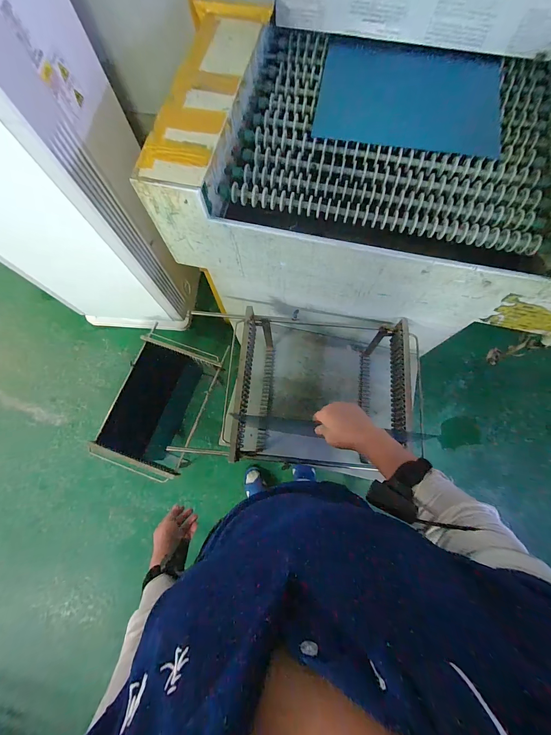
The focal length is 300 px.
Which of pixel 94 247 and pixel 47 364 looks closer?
pixel 94 247

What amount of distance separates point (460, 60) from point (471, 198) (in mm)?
443

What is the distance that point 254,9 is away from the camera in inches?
28.02

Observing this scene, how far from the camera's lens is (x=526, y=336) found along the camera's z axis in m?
0.909

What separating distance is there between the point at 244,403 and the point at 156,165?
22.53 inches

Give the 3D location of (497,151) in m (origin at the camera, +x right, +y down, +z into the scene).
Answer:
(0.508, -0.495, 0.682)

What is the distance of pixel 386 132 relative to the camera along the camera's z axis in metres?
0.705

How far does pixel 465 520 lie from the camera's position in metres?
0.406

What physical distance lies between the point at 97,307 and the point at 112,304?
0.281ft

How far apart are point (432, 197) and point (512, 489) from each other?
1397 mm

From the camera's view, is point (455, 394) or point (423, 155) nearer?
point (423, 155)

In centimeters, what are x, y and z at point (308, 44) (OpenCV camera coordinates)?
(8.8, -85.2, 78.6)

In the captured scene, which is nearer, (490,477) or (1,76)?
(1,76)

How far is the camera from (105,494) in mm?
1476

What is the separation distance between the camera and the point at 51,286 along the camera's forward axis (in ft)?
4.637

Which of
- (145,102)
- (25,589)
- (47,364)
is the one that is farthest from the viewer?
(47,364)

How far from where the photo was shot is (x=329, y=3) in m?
0.713

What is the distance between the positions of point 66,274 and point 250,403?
1.146 metres

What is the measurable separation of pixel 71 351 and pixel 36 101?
1248 millimetres

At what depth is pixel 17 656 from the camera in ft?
4.176

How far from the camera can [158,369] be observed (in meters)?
1.425

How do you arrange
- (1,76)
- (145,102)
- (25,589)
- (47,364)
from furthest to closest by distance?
(47,364) > (25,589) > (145,102) > (1,76)

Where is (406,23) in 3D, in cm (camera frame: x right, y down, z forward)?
(31.4, -82.5, 71.4)
